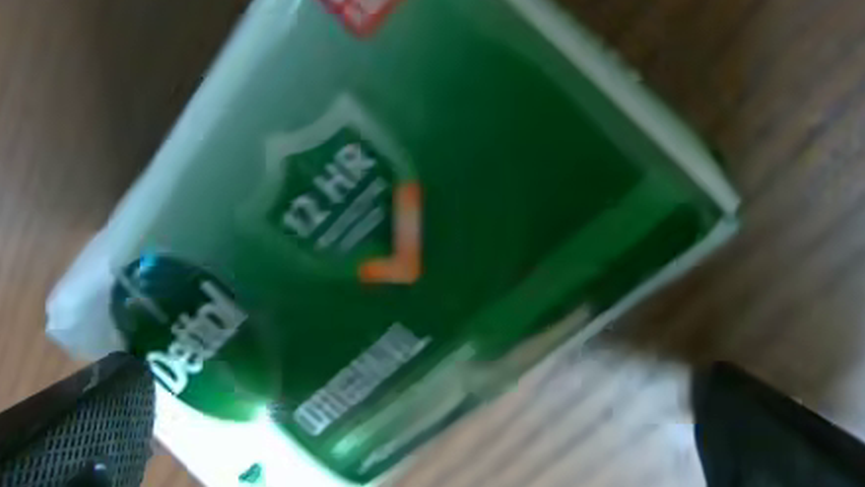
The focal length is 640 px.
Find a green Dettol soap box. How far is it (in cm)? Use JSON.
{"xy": [426, 188], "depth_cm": 7.5}
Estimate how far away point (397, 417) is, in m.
0.087
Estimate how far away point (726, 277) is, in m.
0.089
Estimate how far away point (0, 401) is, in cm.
14.7
